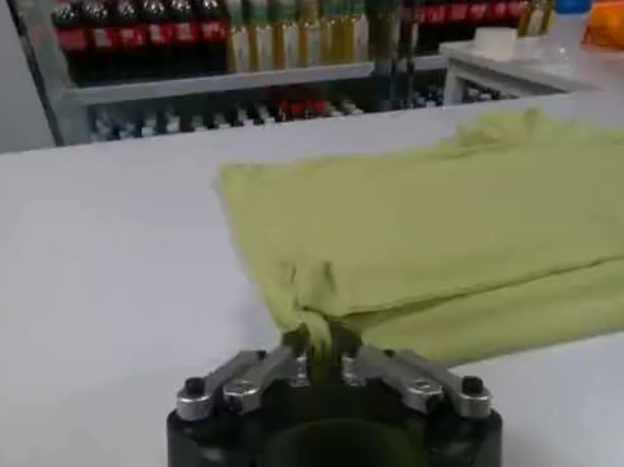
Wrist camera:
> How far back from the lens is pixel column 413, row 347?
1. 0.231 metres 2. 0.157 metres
1
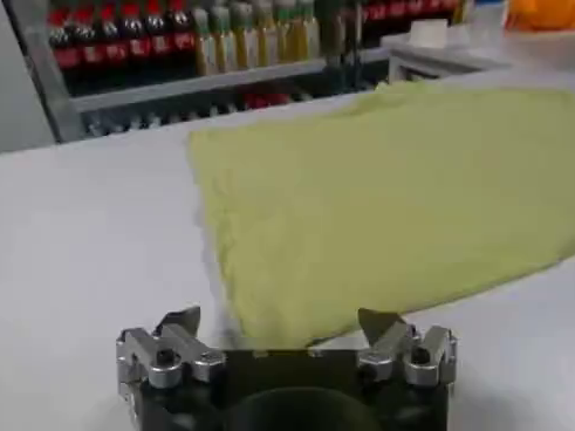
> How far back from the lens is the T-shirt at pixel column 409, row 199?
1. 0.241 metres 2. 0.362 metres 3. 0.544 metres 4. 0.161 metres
2
